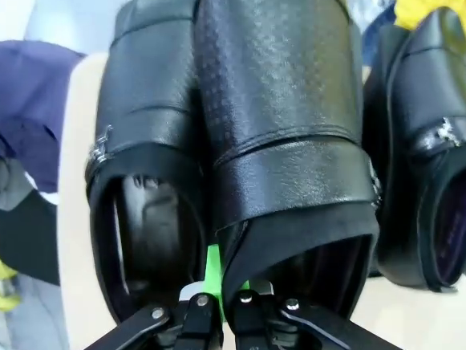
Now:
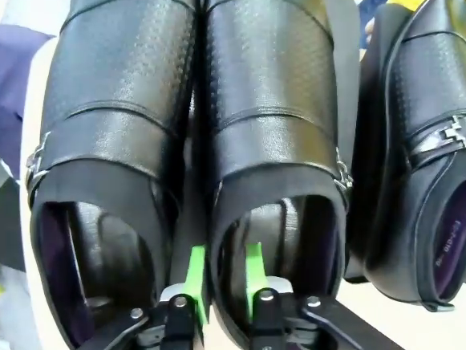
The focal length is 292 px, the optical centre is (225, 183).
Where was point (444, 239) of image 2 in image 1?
[447, 232]
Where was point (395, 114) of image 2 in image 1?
[397, 121]
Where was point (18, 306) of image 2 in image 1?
[33, 317]
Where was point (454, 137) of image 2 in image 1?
[446, 137]
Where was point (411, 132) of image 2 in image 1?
[411, 135]
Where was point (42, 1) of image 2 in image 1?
[65, 21]
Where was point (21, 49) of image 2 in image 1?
[53, 65]
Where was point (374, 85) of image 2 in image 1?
[377, 96]
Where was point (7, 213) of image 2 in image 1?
[30, 223]
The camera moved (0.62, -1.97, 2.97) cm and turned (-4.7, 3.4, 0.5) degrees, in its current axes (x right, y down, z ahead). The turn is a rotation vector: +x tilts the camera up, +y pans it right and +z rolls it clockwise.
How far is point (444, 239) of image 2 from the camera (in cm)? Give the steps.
Match in image 1: (447, 232)
Lens distortion: too large to triangulate
Depth by eye ≈ 16.7 cm
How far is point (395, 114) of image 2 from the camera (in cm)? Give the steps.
Match in image 1: (397, 121)
Lens distortion: too large to triangulate
Depth by eye ≈ 17.8 cm
